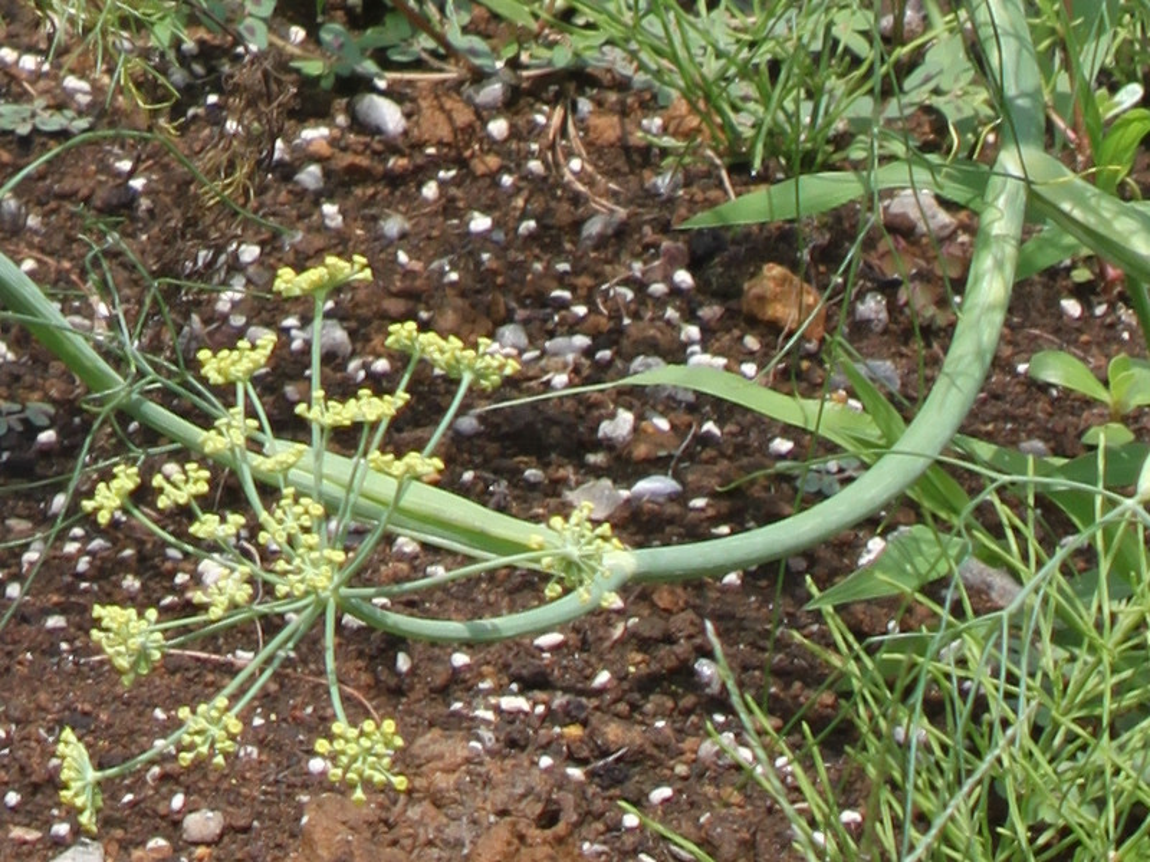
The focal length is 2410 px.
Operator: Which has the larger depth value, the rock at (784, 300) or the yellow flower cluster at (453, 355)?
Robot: the rock
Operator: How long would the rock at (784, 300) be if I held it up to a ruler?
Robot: 0.9 inches
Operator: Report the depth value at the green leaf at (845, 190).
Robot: 22.0 inches
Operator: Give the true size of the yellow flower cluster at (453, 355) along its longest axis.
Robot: 1.0 inches
